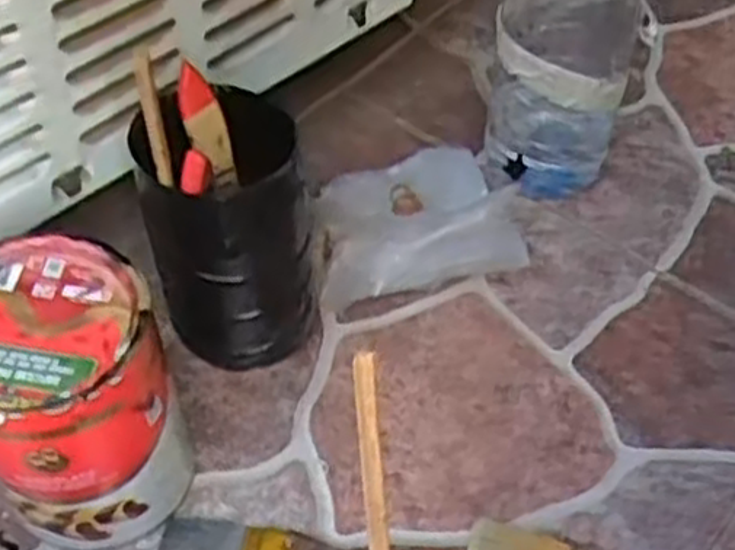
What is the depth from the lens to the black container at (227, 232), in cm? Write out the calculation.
Opposite edges: (218, 87), (271, 365)
Real span across the line of sight ≈ 15.4 cm
Span in the image = √((271 − 218)² + (365 − 87)²) = 283 px
Focal length ≈ 980 px
Distance = focal length × real span / span in the image = 980 × 15.4 / 283 = 53.3 cm
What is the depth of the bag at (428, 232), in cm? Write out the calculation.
Opposite edges: (320, 295), (526, 244)
Real span across the line of sight ≈ 13.7 cm
Span in the image = √((526 − 320)² + (295 − 244)²) = 212 px
Distance = focal length × real span / span in the image = 980 × 13.7 / 212 = 63.3 cm
